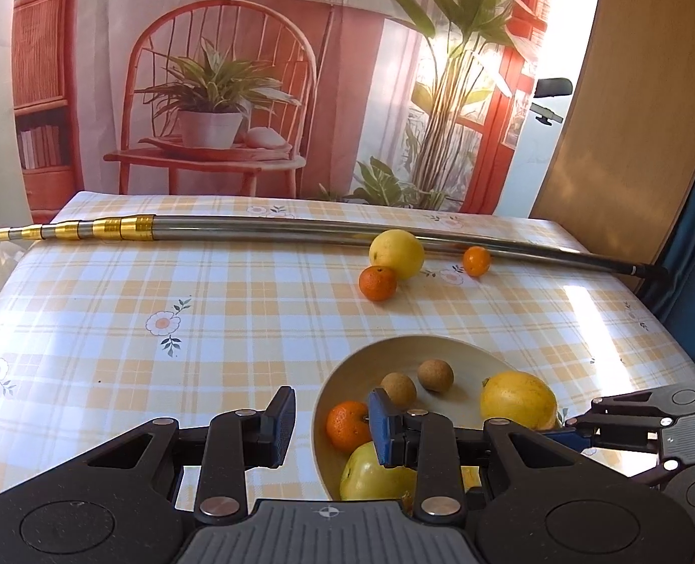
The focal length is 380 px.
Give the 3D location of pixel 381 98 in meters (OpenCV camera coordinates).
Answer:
(0.078, -0.401, 0.748)

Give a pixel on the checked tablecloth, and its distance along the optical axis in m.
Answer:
(136, 319), 0.292 m

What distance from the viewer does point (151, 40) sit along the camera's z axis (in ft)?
1.911

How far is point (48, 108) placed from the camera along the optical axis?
0.598 m

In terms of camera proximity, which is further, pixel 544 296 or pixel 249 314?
pixel 544 296

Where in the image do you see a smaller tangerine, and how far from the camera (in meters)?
(477, 261), 0.441 meters

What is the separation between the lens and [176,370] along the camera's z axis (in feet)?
0.853

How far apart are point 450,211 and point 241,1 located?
69.3cm

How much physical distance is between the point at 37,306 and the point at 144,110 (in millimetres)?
588

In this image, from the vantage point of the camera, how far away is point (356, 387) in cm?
26.6

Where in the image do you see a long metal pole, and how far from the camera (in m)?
[287, 229], 0.423 m

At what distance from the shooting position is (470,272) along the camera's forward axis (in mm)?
446

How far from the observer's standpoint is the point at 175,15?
561 millimetres

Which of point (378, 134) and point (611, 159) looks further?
point (378, 134)

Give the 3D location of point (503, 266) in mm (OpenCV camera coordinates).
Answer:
(218, -23, 493)

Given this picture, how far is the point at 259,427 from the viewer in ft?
0.329

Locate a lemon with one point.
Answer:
(397, 254)

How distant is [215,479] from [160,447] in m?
0.020

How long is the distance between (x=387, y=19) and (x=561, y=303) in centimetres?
63.2

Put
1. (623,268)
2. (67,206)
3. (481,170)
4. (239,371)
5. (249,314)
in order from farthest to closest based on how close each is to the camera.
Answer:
(481,170)
(623,268)
(67,206)
(249,314)
(239,371)

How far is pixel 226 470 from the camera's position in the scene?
0.224 feet
